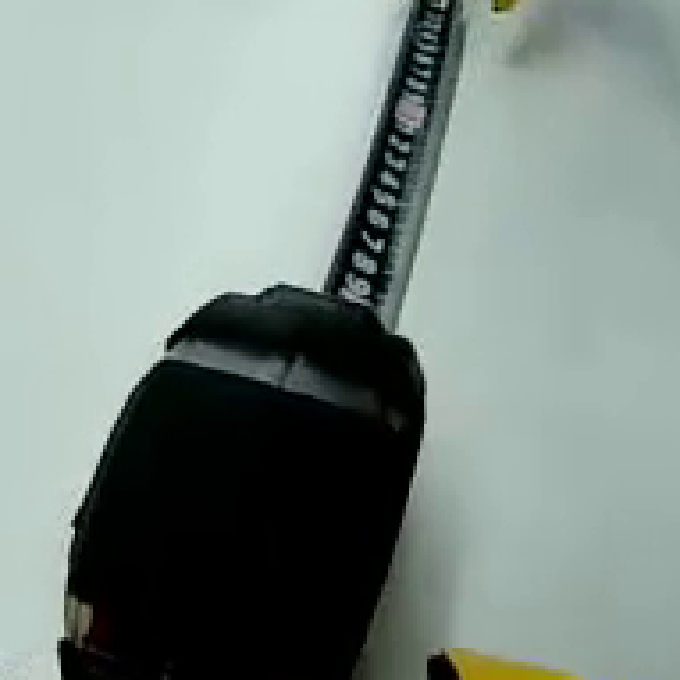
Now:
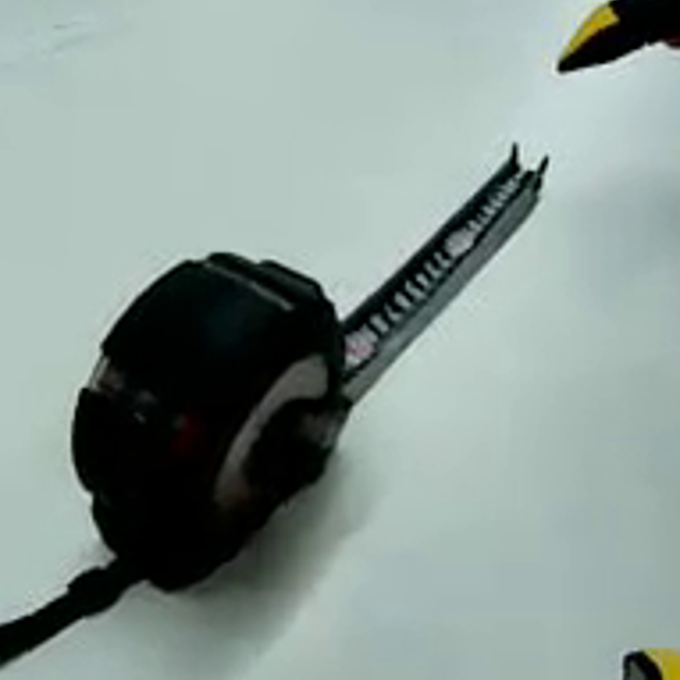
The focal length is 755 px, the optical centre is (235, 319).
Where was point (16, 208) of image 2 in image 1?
out of view
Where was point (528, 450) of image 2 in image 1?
[599, 387]
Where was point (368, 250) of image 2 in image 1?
[293, 149]
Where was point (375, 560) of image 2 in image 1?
[490, 621]
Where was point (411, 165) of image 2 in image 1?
[293, 16]
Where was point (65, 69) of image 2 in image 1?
out of view
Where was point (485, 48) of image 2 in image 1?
out of view
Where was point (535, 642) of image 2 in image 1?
out of view
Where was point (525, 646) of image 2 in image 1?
out of view
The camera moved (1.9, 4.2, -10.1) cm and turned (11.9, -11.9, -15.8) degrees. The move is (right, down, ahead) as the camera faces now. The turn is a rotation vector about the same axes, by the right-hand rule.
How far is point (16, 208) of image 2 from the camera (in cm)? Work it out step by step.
Same point in image 1: out of view, so can't triangulate
Depth by eye ≈ 37.7 cm
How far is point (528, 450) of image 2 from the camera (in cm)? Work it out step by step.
Same point in image 1: (599, 387)
Lens distortion: too large to triangulate
Depth by eye ≈ 26.5 cm
